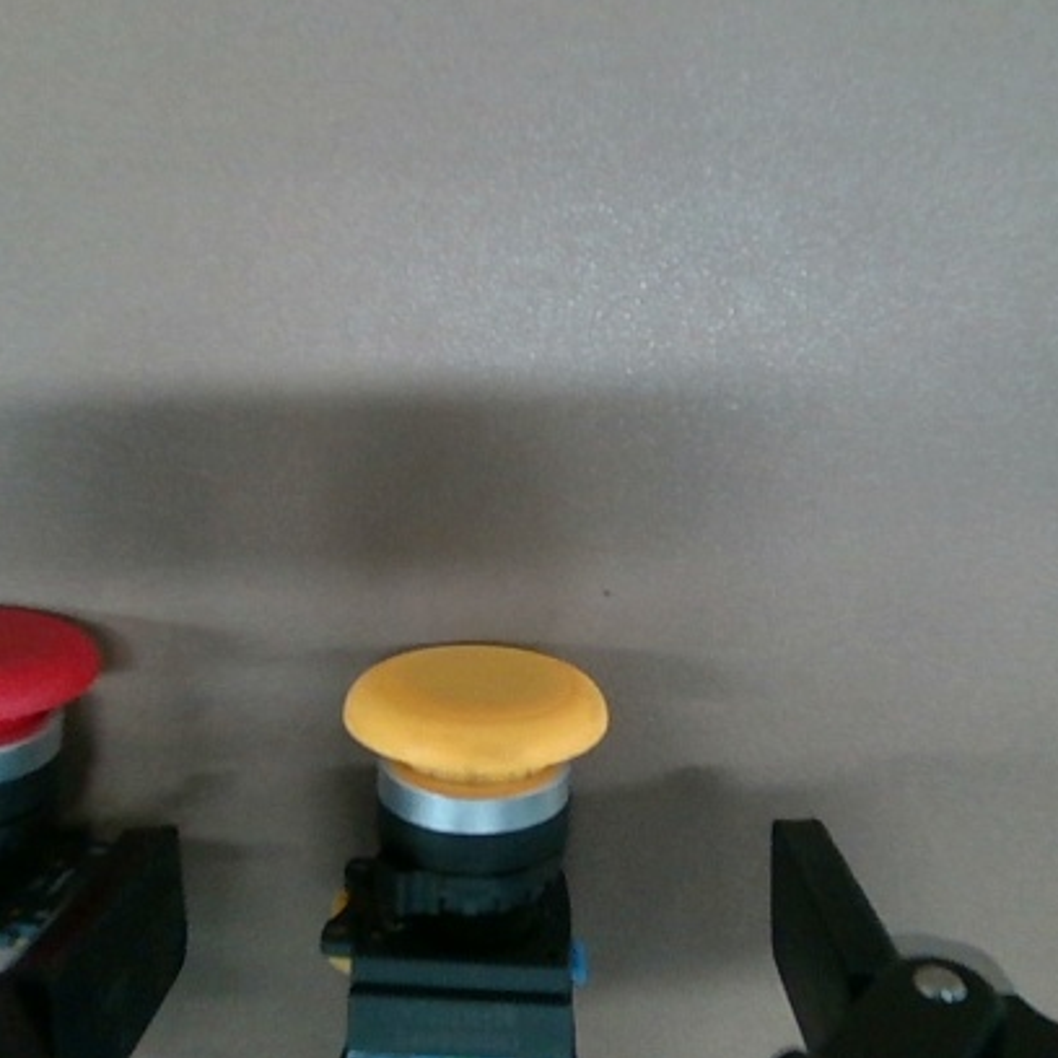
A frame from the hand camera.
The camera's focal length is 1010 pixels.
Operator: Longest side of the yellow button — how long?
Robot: roughly 0.039 m
